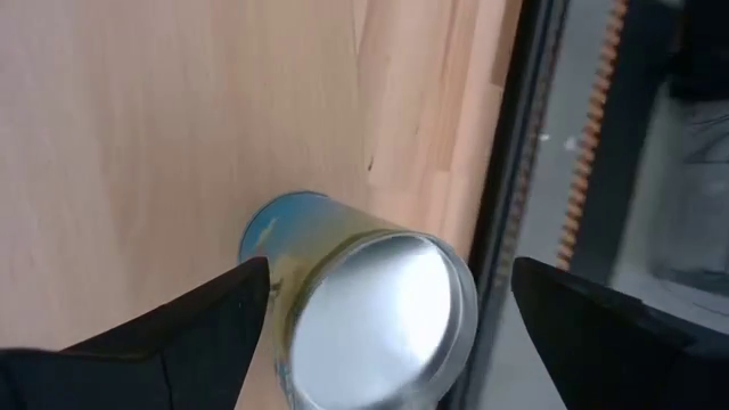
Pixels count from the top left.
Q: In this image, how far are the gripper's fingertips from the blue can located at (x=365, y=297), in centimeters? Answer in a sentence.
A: The distance separating the blue can located at (x=365, y=297) from the fingertips is 2.6 cm.
